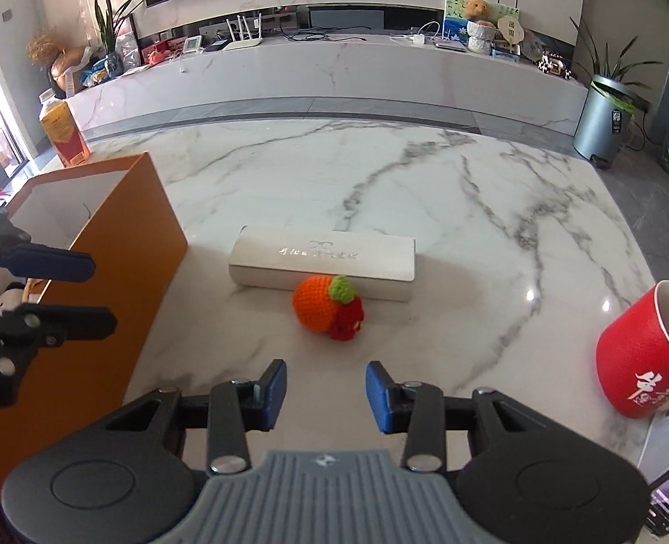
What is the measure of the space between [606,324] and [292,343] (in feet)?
0.985

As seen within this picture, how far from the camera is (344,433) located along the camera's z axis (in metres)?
0.207

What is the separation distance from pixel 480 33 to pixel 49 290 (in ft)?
5.782

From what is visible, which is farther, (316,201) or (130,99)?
(130,99)

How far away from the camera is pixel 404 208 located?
347mm

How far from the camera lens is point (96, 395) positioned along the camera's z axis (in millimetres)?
190

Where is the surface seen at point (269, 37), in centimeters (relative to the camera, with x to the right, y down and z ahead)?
(-33.2, -124.9, 142.7)

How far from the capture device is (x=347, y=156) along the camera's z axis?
416 millimetres

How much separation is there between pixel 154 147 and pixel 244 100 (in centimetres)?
129.9

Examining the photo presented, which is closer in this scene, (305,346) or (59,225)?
(305,346)

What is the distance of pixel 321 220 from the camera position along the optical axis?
339mm

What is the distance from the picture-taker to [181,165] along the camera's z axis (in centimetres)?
43.5

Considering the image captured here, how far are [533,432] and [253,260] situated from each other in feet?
0.790

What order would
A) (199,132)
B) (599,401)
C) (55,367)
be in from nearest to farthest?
(55,367), (599,401), (199,132)

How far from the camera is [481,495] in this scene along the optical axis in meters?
0.046

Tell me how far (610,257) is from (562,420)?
0.739 ft

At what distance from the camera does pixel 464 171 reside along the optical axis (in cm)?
39.2

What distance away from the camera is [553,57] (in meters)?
1.154

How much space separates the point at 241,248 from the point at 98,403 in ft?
0.579

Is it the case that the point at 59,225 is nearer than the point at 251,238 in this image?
No

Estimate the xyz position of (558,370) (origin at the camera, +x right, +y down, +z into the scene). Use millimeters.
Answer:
(186, 78, 222)

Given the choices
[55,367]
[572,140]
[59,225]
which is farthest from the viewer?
[572,140]

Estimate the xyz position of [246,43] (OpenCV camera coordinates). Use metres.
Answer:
(-0.438, -1.176, 1.372)
